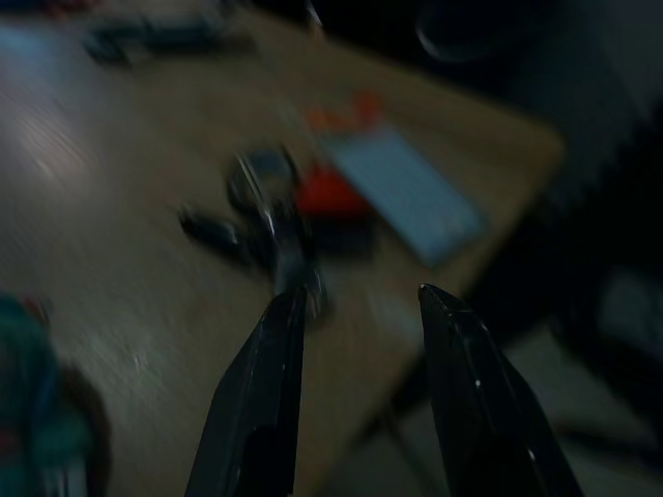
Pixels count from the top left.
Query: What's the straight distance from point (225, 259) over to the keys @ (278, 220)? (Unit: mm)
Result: Estimated: 36 mm.
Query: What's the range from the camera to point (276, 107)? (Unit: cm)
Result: I'd estimate 33.7 cm.
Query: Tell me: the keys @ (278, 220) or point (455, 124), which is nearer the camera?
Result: The closer one is the keys @ (278, 220).
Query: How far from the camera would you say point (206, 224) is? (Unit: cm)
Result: About 23.5 cm from the camera.
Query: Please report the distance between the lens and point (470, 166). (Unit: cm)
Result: Roughly 29.9 cm from the viewpoint.
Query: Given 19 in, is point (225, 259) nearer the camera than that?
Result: yes
